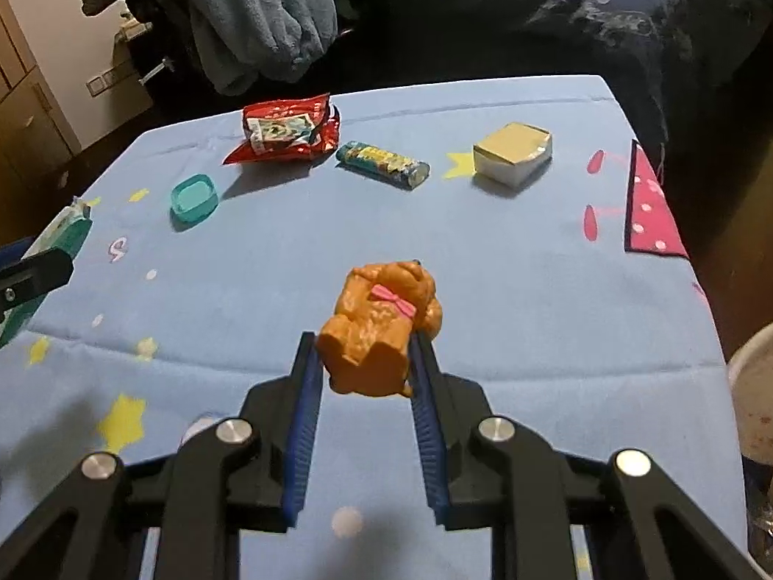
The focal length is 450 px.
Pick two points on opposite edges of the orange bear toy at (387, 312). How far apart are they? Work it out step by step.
Actual size ≈ 4.1 cm
Opposite edges: (350, 393), (411, 261)
Size in pixels = √((411 − 350)² + (393 − 261)²) = 145 px
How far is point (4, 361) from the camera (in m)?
0.278
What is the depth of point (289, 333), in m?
0.242
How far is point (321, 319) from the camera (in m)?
0.245
